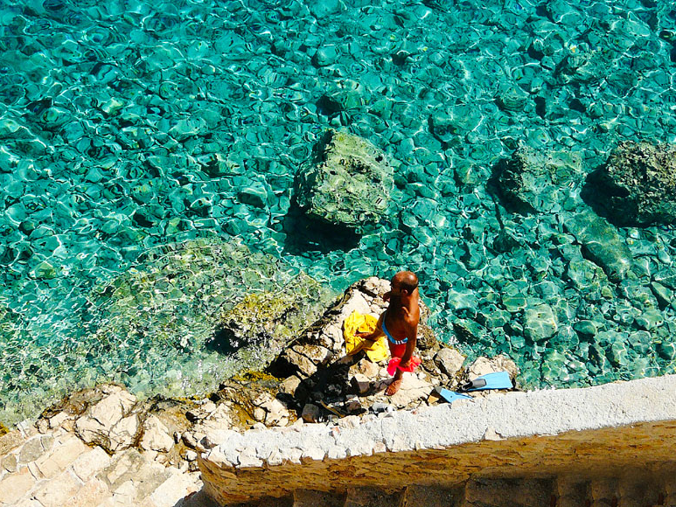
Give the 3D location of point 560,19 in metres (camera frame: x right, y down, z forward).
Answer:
(4.45, -4.69, 12.61)

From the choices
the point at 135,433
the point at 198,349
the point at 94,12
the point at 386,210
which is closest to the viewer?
the point at 135,433

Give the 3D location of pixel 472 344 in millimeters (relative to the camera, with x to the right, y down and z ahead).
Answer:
(1894, 1285, 8853)

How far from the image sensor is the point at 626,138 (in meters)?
11.1

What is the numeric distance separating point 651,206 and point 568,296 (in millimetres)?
2230

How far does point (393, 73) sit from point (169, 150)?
428 cm

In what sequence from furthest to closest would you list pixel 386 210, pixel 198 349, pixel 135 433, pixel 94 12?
pixel 94 12 > pixel 386 210 > pixel 198 349 > pixel 135 433

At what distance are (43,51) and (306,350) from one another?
25.6 feet

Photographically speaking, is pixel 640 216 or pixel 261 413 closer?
pixel 261 413

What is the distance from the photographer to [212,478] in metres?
5.37

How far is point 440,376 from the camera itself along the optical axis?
7535 mm

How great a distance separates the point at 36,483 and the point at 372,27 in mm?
9543

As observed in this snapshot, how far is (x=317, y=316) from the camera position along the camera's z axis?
28.4ft

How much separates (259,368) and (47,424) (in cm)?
249

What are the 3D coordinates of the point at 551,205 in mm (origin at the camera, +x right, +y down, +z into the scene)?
(3503, -782, 10332)

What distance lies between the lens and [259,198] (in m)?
9.90

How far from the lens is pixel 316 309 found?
872 cm

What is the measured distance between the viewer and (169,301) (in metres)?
8.78

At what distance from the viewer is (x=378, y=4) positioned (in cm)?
1247

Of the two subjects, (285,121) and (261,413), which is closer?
(261,413)

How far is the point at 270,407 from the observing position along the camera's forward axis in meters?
7.02

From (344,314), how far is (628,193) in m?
5.51

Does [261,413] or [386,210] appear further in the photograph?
[386,210]
